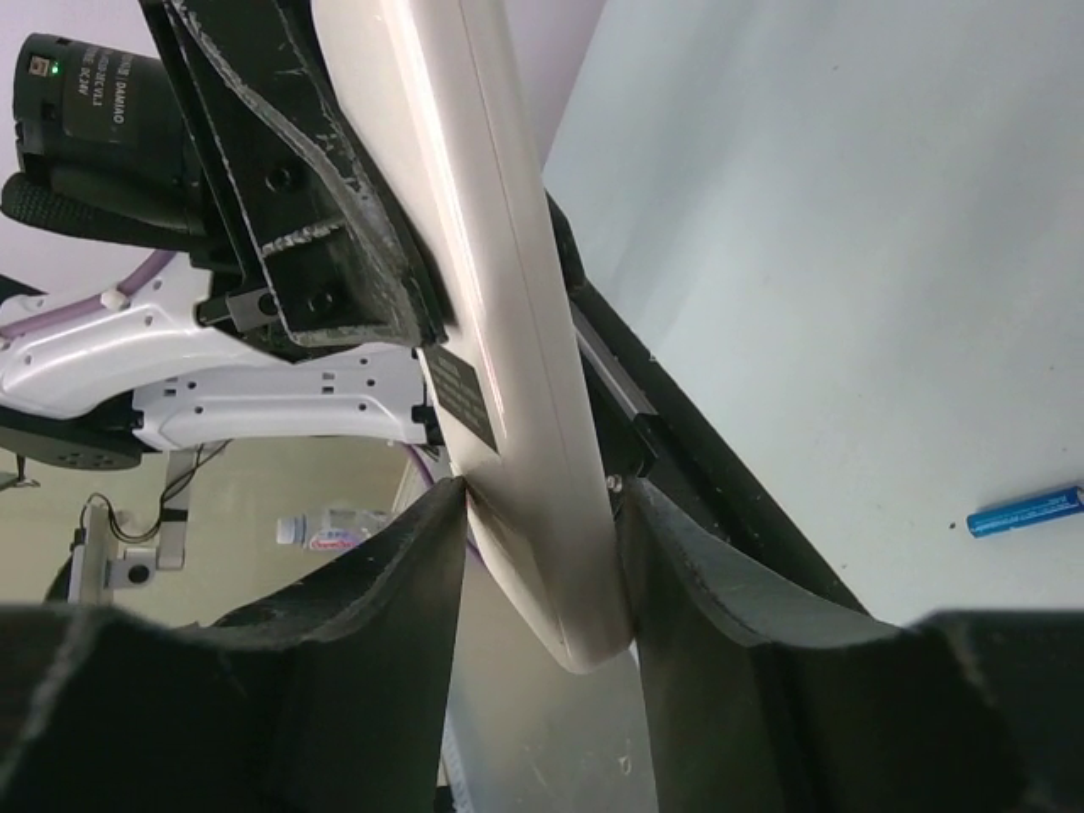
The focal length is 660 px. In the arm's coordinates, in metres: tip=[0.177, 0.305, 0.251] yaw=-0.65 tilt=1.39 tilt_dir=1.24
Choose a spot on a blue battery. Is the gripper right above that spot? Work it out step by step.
Blue battery: pixel (988, 524)
Going straight down, the gripper lands at: (1059, 541)
Offset right in the picture ≈ -0.021 m
Offset up in the picture ≈ 0.009 m
Picture right, in the arm's axes = (cos(yaw), sin(yaw)) = (cos(-0.65), sin(-0.65)) = (0.796, -0.605)
Picture up, in the arm's axes = (-sin(yaw), cos(yaw)) = (0.605, 0.796)
Move = offset right * picture right + offset up * picture up = -0.021 * (0.796, -0.605) + 0.009 * (0.605, 0.796) = (-0.011, 0.020) m
New position = tip + move = (0.177, 0.305) + (-0.011, 0.020) = (0.166, 0.325) m
Distance to move = sqrt((-0.011)^2 + 0.020^2) = 0.023 m
Lined up (within 0.02 m)? 0.023 >= 0.02, so no
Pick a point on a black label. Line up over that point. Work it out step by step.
Black label: pixel (99, 85)
Going straight down, the gripper lands at: (1059, 541)
Offset right in the picture ≈ -0.090 m
Offset up in the picture ≈ 0.138 m
Picture right, in the arm's axes = (cos(yaw), sin(yaw)) = (cos(-0.65), sin(-0.65)) = (0.796, -0.605)
Picture up, in the arm's axes = (-sin(yaw), cos(yaw)) = (0.605, 0.796)
Move = offset right * picture right + offset up * picture up = -0.090 * (0.796, -0.605) + 0.138 * (0.605, 0.796) = (0.012, 0.164) m
New position = tip + move = (0.177, 0.305) + (0.012, 0.164) = (0.189, 0.469) m
Distance to move = sqrt(0.012^2 + 0.164^2) = 0.164 m
Lined up to begin with (within 0.02 m)? 0.164 >= 0.02, so no
